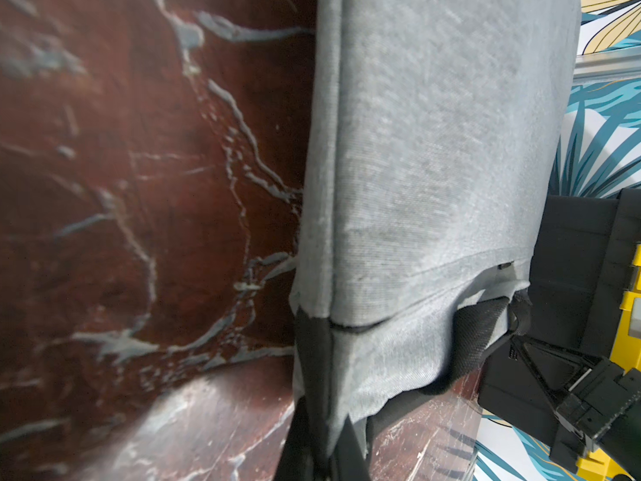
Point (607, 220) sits 15 in from the camera.
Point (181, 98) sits 3 in from the camera.
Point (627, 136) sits 20 in from the camera.
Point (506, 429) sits 23 in from the camera.
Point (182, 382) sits 3 in from the camera.
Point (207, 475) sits 4 in from the camera.
